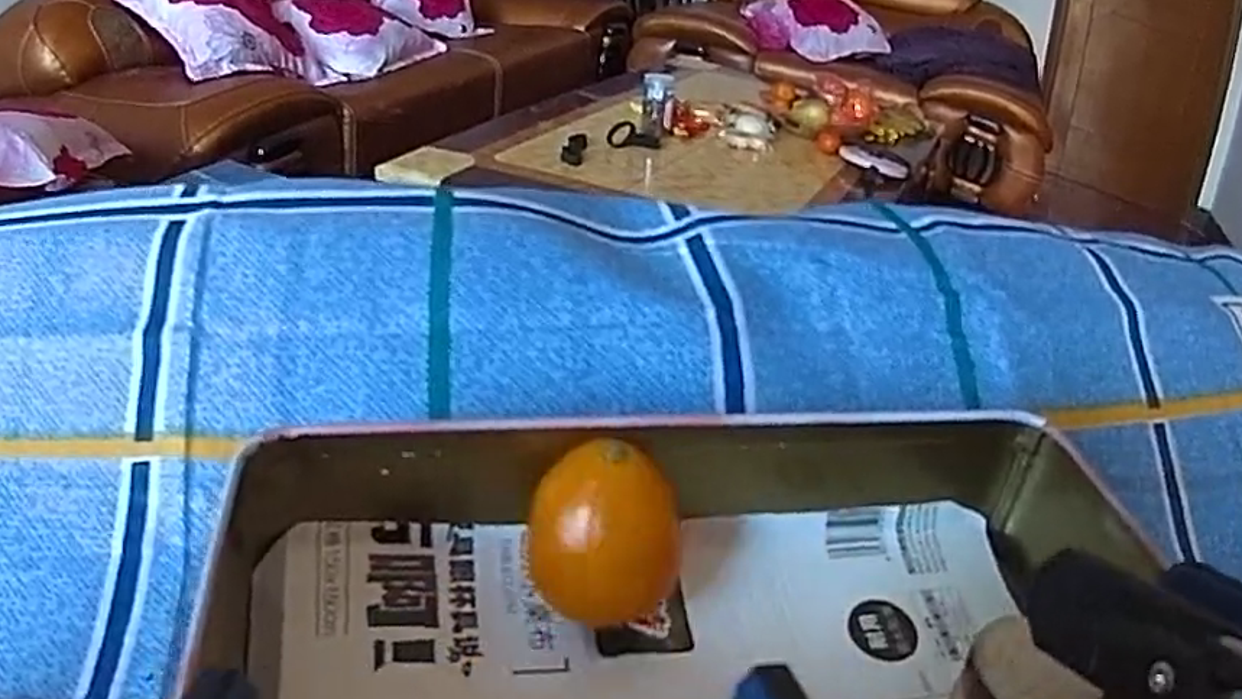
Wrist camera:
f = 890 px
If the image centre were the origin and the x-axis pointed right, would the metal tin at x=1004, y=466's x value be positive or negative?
positive
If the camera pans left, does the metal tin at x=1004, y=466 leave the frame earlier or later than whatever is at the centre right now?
earlier
